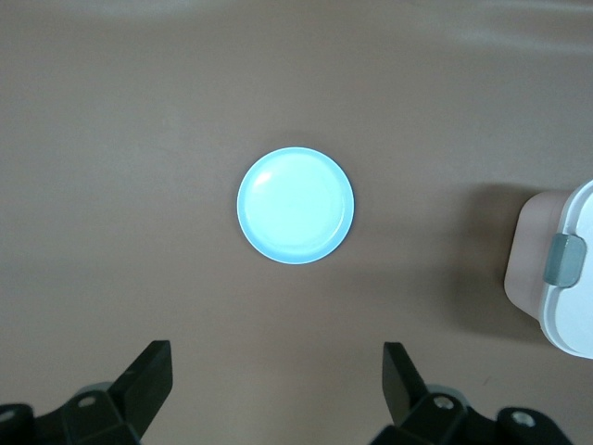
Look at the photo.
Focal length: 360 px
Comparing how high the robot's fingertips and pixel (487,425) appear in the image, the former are higher.
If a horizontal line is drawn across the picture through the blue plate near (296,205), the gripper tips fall below it.
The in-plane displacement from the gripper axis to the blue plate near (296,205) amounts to 0.5cm right and 5.9cm up.
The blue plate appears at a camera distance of 58.5cm.
